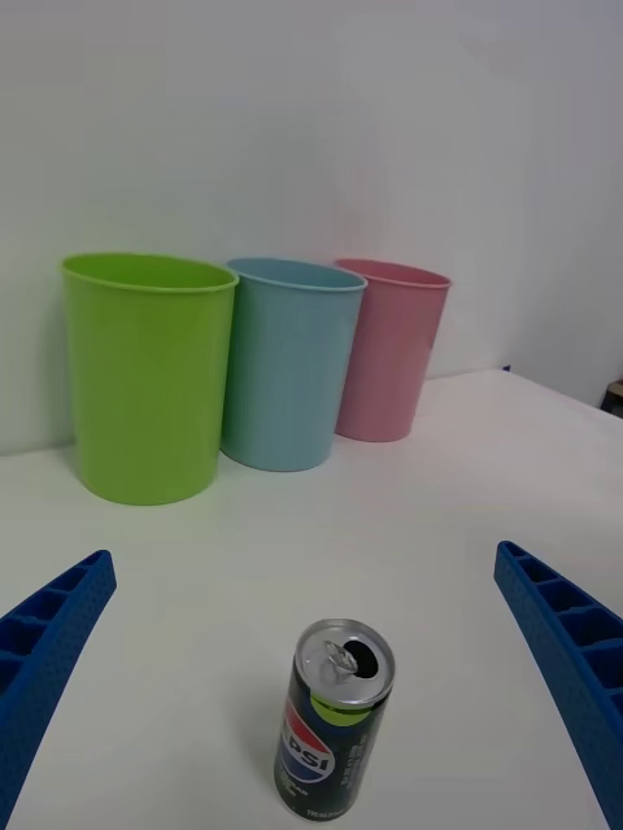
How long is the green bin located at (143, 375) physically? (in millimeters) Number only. 269
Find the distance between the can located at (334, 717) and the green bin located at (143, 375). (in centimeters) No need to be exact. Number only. 32
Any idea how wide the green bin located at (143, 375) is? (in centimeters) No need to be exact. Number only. 15
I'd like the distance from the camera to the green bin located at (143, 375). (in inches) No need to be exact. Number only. 18
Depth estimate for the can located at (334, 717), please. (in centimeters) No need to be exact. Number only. 24
